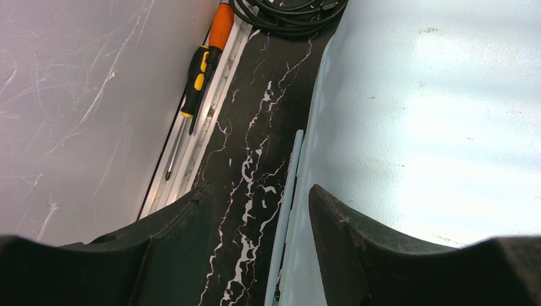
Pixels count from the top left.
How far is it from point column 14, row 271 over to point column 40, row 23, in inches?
7.2 inches
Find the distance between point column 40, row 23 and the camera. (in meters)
0.158 meters
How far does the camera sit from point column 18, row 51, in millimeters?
153 millimeters
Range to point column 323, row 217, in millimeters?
116 millimeters
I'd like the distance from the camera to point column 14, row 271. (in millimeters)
35 millimeters
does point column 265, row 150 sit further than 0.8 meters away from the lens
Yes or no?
no
